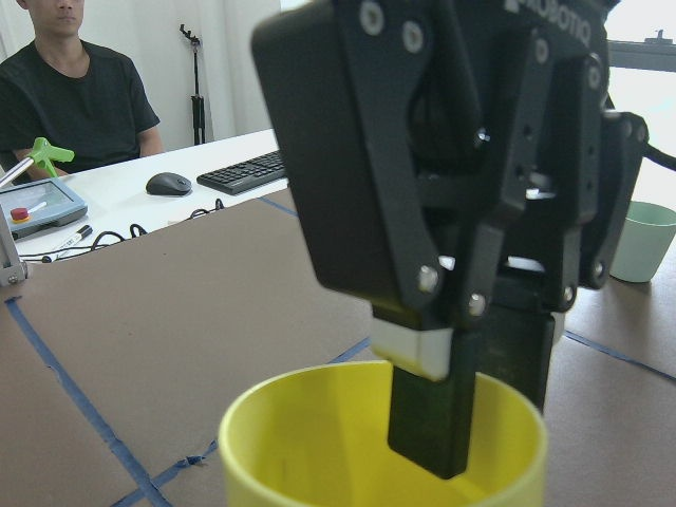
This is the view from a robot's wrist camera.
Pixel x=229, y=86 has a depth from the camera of 250.6 centimetres.
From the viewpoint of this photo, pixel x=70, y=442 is 39.5 centimetres away.
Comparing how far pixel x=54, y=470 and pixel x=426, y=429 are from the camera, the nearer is pixel x=426, y=429.
